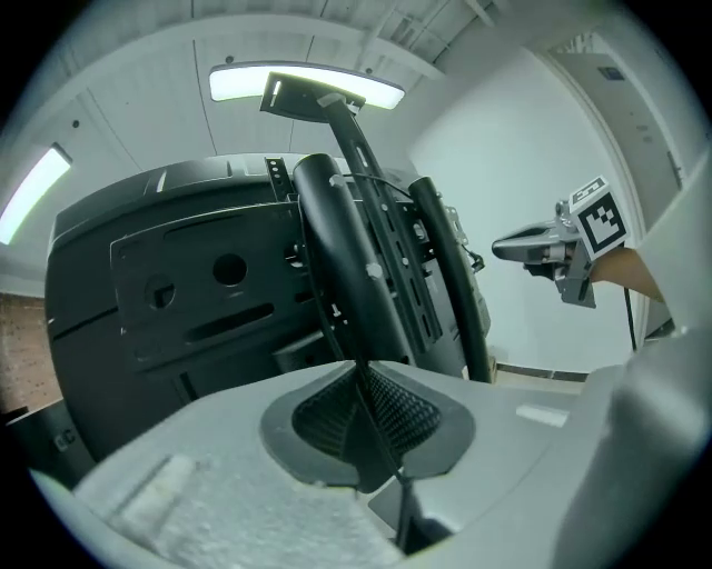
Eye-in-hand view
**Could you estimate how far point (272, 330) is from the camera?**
14.3 cm

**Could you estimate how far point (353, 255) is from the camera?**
14.4 cm

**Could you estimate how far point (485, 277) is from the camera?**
122.8 cm

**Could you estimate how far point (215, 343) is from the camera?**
11.1 cm

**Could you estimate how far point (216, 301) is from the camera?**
11.7 cm

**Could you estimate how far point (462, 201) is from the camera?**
119.1 cm

